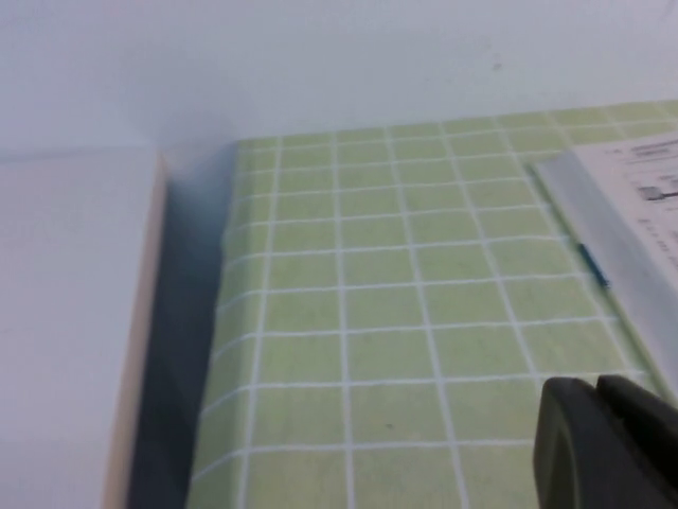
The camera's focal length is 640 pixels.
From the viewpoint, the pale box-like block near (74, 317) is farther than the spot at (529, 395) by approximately 10.7 cm.
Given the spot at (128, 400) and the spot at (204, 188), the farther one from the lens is the spot at (204, 188).
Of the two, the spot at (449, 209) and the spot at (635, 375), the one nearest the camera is the spot at (635, 375).
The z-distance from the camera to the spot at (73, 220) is 52.0 cm.
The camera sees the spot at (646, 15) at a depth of 53.7 cm.
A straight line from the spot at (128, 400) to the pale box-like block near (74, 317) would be 8.8 cm long.
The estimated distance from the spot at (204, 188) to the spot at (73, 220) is 13.8 cm.
